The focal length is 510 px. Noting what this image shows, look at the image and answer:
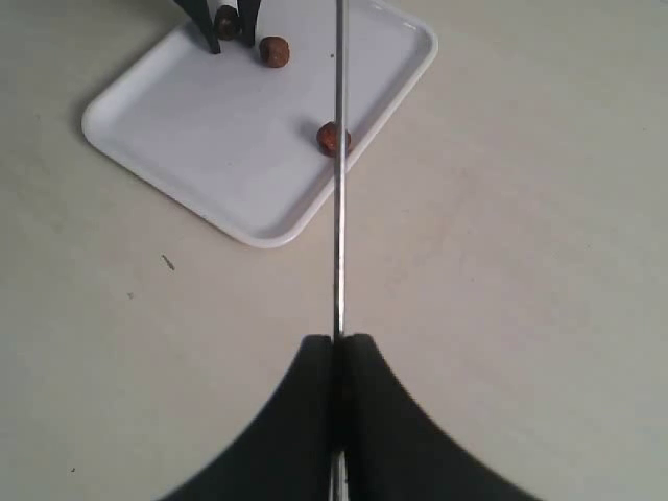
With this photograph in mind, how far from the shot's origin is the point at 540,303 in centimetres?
36.6

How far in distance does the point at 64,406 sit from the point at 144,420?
0.165 ft

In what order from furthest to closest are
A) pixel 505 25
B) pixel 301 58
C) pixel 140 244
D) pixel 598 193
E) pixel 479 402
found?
pixel 505 25, pixel 301 58, pixel 598 193, pixel 140 244, pixel 479 402

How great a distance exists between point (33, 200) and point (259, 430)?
1.207 ft

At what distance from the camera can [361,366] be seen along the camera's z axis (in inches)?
3.88

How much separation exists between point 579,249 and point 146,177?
0.327 metres

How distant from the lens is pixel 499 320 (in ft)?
1.177

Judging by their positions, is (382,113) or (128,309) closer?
(128,309)

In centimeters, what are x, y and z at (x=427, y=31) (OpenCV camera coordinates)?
(8.5, -17.8, 46.3)

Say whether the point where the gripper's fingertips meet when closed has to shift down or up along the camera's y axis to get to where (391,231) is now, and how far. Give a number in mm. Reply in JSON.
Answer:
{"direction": "up", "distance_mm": 33}

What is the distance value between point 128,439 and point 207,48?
0.314 meters

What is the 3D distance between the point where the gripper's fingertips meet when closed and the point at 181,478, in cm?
23.5

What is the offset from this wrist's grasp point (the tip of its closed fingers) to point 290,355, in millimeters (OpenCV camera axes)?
(-29, 49, 220)

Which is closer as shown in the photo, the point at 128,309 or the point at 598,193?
the point at 128,309

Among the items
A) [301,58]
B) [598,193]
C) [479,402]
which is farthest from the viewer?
[301,58]

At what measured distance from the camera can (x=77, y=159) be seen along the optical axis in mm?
395

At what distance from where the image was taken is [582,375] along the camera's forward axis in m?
0.346

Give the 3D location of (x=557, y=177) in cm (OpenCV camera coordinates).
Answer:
(18.0, -4.2, 41.3)

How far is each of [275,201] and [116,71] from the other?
18.3 cm

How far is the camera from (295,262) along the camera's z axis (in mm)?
368

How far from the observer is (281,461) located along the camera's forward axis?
0.228ft

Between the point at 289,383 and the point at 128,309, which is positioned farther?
the point at 128,309

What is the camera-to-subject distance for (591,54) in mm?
475

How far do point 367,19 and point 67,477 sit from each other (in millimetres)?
422

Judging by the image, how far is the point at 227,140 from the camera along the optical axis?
1.339ft

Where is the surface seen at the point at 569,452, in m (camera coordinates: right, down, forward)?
(0.148, 0.139, 0.325)

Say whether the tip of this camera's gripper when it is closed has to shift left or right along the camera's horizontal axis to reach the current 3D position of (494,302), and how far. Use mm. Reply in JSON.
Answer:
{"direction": "right", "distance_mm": 112}
